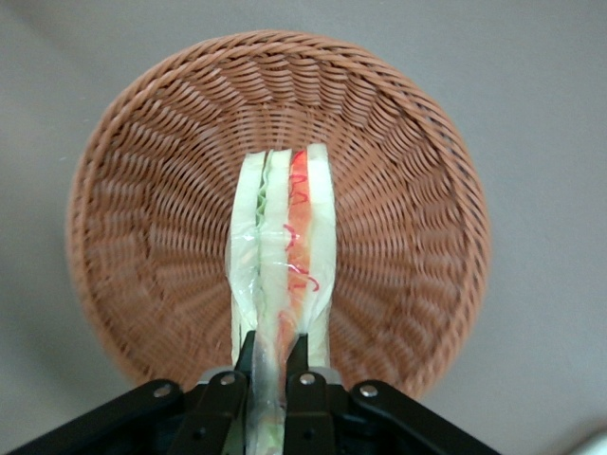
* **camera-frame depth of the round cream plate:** can't see any round cream plate
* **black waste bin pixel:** can't see any black waste bin
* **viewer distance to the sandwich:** 6.0 inches
